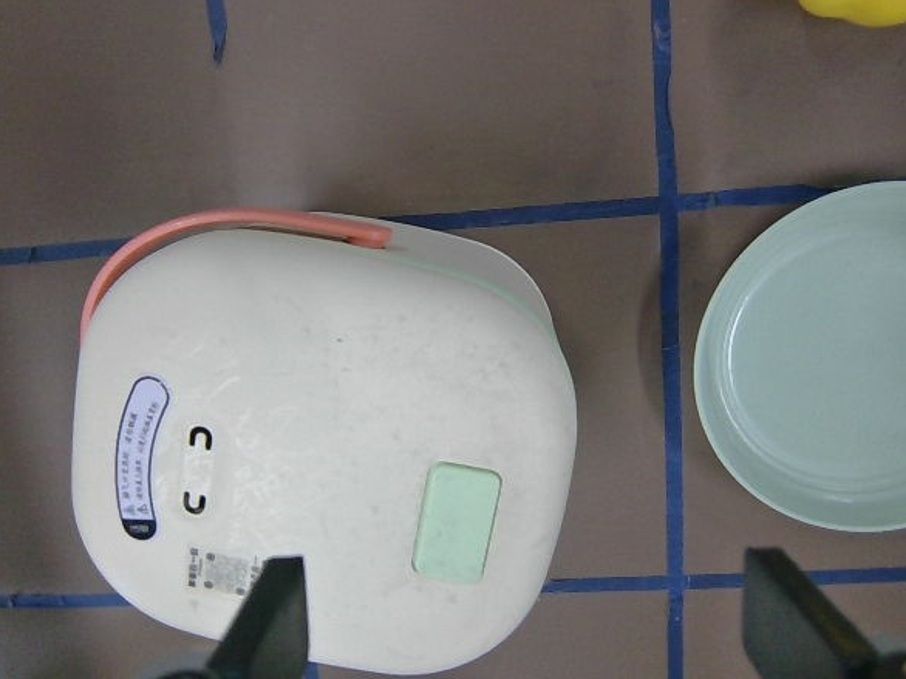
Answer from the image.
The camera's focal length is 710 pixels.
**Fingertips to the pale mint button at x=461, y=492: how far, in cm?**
9.0

